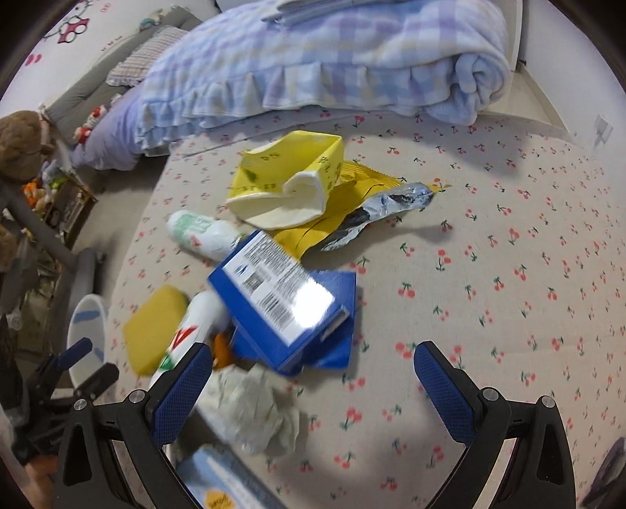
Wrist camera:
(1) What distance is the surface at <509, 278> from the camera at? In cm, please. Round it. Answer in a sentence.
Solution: Seen from the camera, the surface at <509, 278> lies at a depth of 16 centimeters.
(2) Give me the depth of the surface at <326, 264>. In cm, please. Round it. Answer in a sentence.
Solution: The camera is separated from the surface at <326, 264> by 20 centimeters.
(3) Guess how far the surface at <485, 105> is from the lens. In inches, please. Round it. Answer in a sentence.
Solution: In this image, the depth of the surface at <485, 105> is roughly 6 inches.
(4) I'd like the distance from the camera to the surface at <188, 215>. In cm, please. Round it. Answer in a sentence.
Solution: Looking through the camera, the surface at <188, 215> is about 22 centimeters away.
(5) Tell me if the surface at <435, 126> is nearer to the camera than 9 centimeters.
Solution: No
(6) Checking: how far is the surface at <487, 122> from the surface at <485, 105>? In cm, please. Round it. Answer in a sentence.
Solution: Going straight from the surface at <487, 122> to the surface at <485, 105> covers 9 centimeters.
